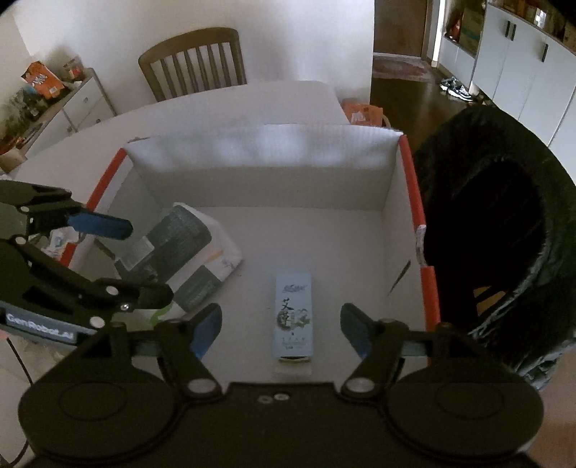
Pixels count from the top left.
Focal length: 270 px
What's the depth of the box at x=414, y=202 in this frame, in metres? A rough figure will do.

Approx. 0.16 m.

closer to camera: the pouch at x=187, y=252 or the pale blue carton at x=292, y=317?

The pale blue carton.

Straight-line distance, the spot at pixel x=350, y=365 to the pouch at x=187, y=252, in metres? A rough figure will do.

Approx. 0.18 m.

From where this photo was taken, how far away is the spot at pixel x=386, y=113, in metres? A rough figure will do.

Approx. 1.60 m.

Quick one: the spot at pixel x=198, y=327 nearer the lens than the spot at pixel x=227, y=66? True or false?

True.

